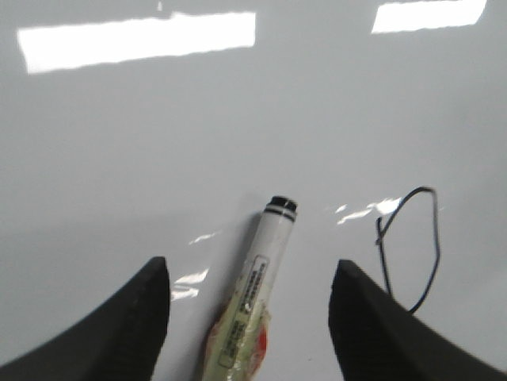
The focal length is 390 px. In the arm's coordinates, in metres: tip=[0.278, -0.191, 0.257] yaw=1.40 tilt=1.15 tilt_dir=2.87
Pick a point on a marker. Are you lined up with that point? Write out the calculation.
Marker: pixel (258, 290)
Where the gripper would land if lowered vertically: (214, 360)
Error right in the picture ≈ 0.014 m
Error up in the picture ≈ 0.025 m
Picture right, in the arm's axes = (cos(yaw), sin(yaw)) = (cos(1.40), sin(1.40)) = (0.170, 0.985)
Picture up, in the arm's axes = (-sin(yaw), cos(yaw)) = (-0.985, 0.170)
Move = error right * picture right + error up * picture up = 0.014 * (0.170, 0.985) + 0.025 * (-0.985, 0.170) = (-0.022, 0.018) m
Goal = tip + move = (0.278, -0.191) + (-0.022, 0.018) = (0.256, -0.173) m
Distance to move = sqrt((-0.022)^2 + 0.018^2) = 0.028 m
Lined up (within 0.02 m)? 0.028 >= 0.02, so no
